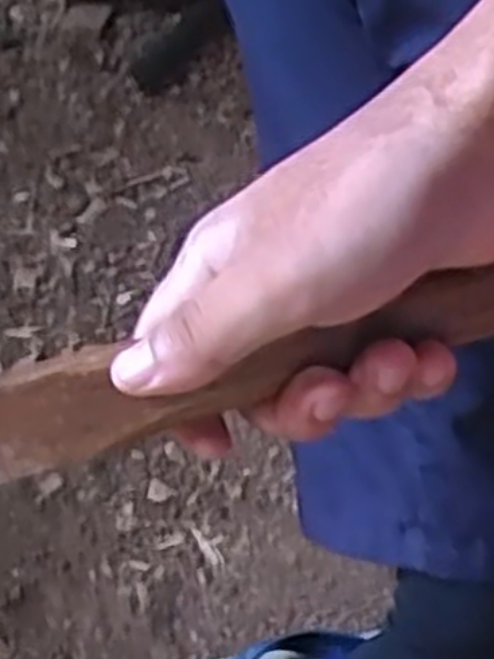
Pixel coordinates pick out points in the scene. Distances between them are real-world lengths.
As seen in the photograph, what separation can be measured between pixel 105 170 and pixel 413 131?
1.463 ft

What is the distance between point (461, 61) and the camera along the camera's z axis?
275mm

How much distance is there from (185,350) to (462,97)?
97mm

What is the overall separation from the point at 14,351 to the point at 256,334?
411mm

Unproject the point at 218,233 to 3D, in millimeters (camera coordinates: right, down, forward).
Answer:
(-7, -26, 295)

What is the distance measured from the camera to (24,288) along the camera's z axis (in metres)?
0.669

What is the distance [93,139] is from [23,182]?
54 mm

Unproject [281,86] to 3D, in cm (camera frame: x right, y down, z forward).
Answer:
(1.4, -9.3, 41.3)

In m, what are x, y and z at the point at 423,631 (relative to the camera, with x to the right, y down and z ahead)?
(0.076, 0.130, 0.438)

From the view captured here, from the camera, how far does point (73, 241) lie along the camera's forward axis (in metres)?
0.677

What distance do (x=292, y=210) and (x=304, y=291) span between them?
0.068 ft

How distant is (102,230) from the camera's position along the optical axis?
2.194ft

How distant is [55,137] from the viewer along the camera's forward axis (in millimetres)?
708

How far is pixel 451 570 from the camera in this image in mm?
433

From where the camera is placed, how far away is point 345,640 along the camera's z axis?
0.545 m

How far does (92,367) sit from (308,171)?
0.269 feet

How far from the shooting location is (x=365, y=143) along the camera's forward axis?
0.271 m

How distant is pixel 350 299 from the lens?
0.271 metres
